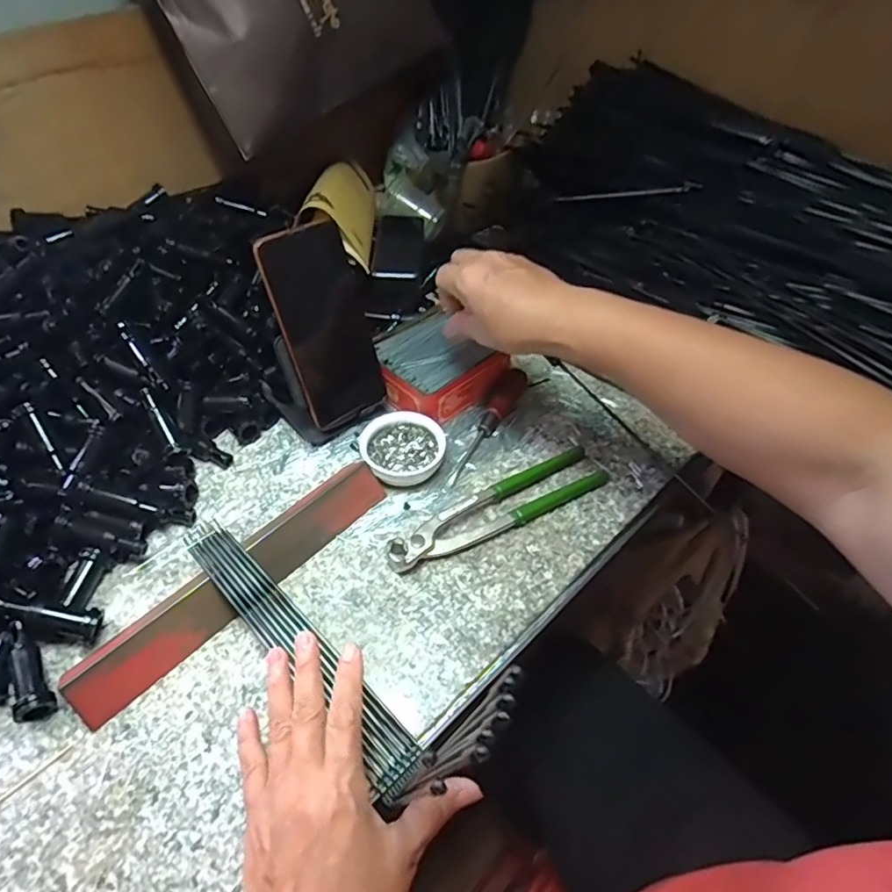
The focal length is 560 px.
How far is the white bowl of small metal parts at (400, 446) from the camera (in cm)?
49.4
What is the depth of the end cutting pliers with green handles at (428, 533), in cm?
45.6
